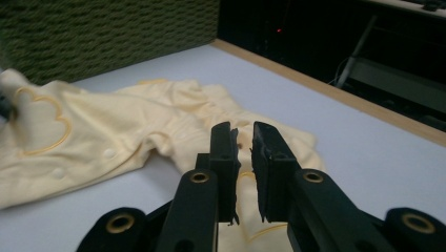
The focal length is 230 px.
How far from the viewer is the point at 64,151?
0.625ft

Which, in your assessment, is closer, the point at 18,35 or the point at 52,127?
the point at 52,127

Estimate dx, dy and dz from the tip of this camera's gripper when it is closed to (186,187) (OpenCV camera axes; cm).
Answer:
(-1.9, 1.1, -4.6)

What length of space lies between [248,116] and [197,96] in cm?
6.9

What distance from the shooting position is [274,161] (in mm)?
77

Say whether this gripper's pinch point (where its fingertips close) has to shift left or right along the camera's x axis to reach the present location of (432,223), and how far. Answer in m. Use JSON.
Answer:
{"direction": "right", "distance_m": 0.041}

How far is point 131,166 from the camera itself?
0.22 m

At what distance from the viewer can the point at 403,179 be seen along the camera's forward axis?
0.27 meters

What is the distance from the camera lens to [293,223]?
7.3cm

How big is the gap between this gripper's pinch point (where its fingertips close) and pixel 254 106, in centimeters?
23.8

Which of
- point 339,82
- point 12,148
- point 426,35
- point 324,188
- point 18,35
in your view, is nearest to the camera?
point 324,188

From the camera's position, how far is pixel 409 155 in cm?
30.2

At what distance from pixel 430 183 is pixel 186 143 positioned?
11.28 inches

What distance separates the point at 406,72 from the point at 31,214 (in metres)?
1.84

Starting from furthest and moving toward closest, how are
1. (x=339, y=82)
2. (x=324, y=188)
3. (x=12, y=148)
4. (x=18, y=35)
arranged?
(x=339, y=82) > (x=18, y=35) > (x=12, y=148) > (x=324, y=188)

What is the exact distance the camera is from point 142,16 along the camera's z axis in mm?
364

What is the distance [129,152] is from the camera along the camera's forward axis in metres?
0.22

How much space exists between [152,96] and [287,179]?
256mm

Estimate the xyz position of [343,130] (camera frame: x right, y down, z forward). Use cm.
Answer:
(17.3, 0.7, 32.7)

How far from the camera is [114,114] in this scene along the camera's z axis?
0.23 metres

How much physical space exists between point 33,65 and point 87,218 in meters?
0.22

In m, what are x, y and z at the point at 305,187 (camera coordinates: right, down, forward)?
(0.024, 0.018, 0.066)

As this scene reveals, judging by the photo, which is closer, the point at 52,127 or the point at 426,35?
the point at 52,127

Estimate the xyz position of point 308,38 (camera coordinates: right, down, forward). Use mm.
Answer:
(641, -653, 1694)

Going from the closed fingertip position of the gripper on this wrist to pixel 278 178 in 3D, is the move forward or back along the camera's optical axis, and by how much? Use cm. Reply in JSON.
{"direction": "back", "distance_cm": 3.4}

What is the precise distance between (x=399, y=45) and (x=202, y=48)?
1.45 meters
